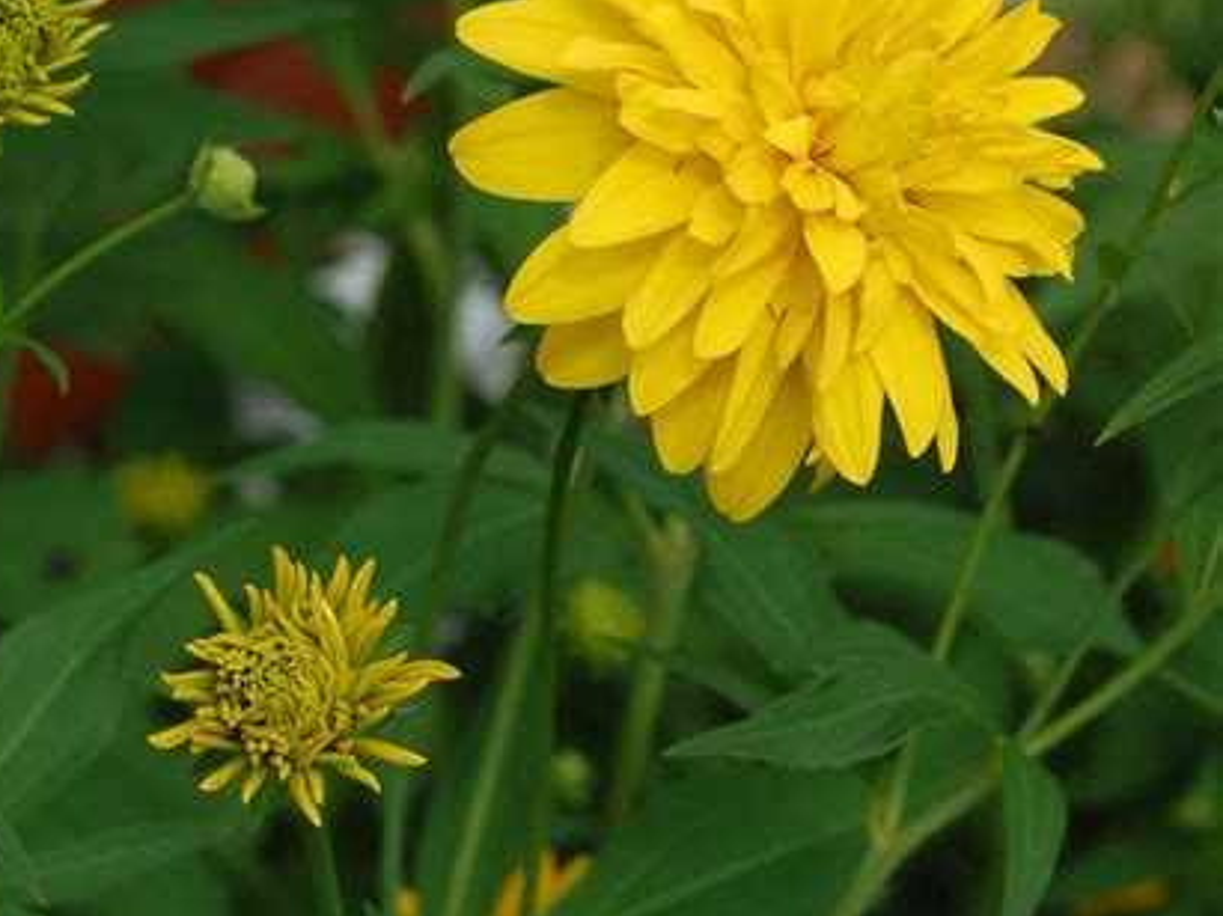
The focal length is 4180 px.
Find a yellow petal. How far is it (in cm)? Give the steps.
Location: (540, 147)
Edges: (456, 162), (620, 129)
Size in the image = √((620 − 456)² + (162 − 129)²) = 167 px
True size ≈ 2.1 cm
Distance from the camera = focal length × true size / size in the image = 4180 × 2.1 / 167 = 52.6 cm
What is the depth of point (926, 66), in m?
0.512
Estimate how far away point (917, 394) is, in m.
0.512
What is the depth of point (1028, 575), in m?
0.684
